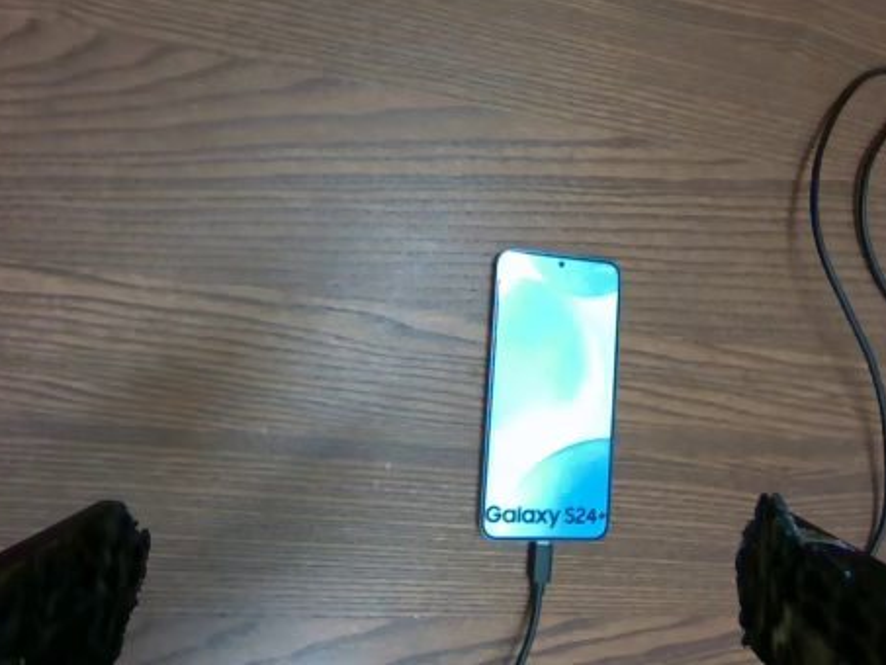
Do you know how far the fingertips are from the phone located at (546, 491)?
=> 26.5 centimetres.
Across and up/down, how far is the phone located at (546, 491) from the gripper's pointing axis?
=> Right by 5.3 centimetres and down by 16.8 centimetres.
